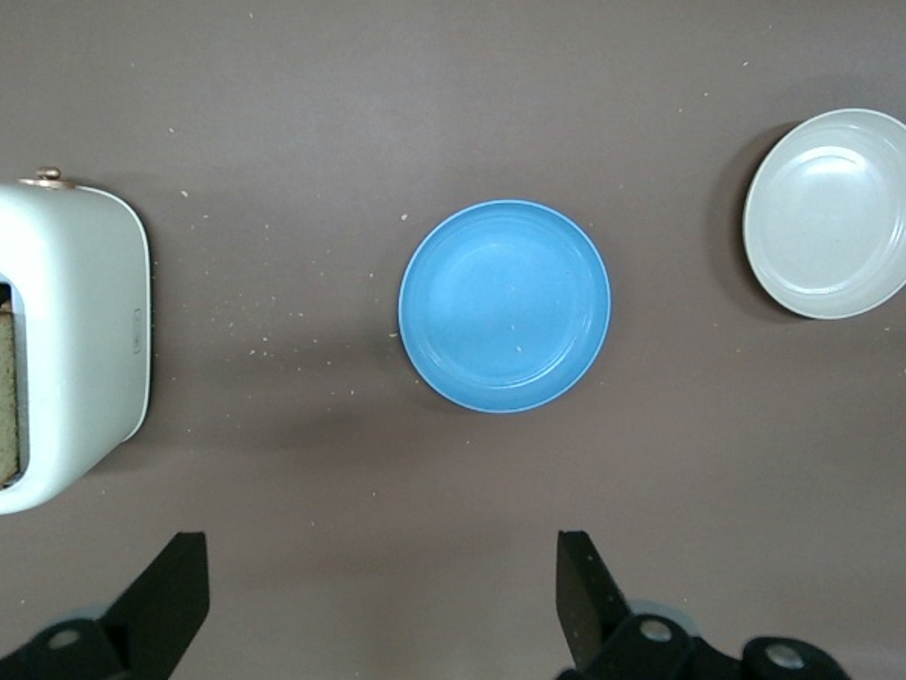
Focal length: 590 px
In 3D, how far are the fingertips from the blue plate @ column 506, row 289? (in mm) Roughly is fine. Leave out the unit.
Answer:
416
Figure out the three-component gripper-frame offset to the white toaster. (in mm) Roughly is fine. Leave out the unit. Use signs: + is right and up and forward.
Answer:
(-229, 94, 217)
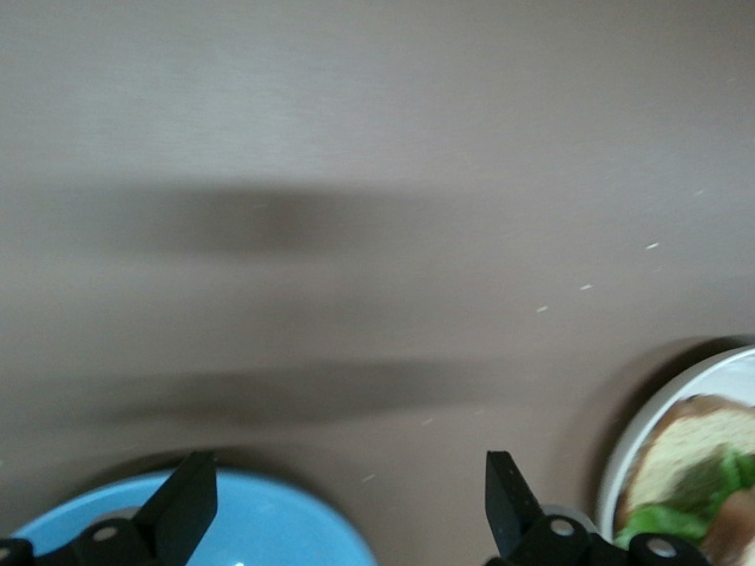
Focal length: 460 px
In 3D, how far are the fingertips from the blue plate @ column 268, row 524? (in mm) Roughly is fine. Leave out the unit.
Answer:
103
